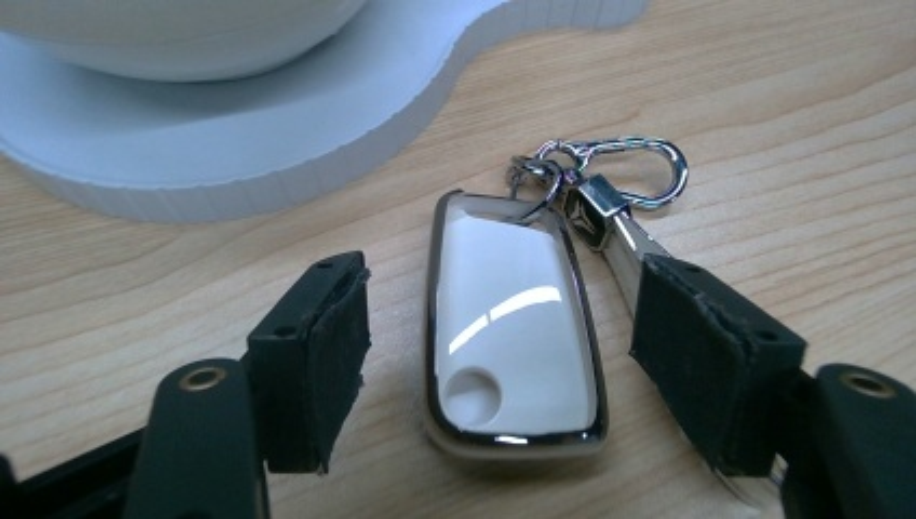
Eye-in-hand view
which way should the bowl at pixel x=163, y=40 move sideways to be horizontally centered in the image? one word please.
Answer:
Right
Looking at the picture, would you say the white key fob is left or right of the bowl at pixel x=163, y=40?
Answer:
Right
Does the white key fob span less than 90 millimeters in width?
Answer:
Yes
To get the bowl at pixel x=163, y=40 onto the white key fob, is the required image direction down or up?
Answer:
Down
